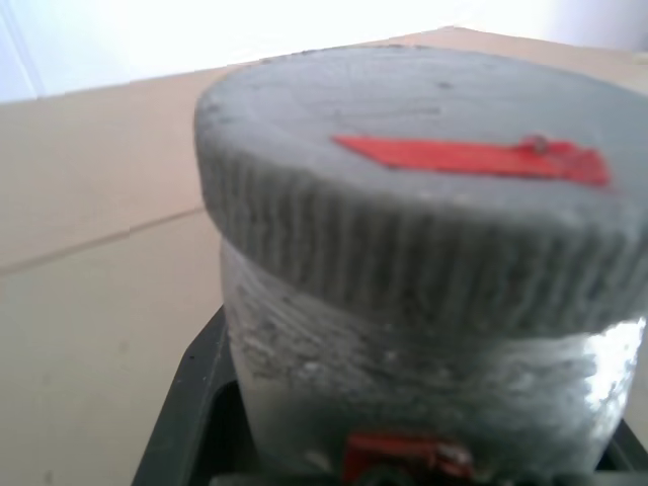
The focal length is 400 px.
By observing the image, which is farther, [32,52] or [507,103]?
[32,52]

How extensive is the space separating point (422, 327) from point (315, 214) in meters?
0.021

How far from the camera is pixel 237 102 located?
6.4cm

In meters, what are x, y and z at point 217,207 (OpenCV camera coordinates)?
(-0.017, -0.006, 0.063)

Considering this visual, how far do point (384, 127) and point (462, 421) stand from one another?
0.045m

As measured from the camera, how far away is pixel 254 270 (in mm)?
61

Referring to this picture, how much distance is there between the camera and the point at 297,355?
0.062m

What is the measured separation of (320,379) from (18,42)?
65.3 cm

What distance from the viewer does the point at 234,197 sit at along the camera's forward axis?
58 millimetres

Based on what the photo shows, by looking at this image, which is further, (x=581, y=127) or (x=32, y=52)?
(x=32, y=52)

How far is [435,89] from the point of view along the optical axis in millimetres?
70

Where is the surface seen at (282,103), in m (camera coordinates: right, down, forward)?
(-0.007, -0.022, 0.063)

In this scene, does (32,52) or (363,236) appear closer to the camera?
(363,236)

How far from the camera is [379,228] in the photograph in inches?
1.91

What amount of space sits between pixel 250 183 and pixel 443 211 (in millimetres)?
26

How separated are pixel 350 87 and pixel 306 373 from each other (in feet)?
0.158

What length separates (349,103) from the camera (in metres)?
0.066

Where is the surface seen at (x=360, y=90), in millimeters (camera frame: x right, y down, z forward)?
(6, -27, 69)

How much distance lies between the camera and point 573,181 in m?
0.048

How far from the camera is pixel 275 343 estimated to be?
63 millimetres
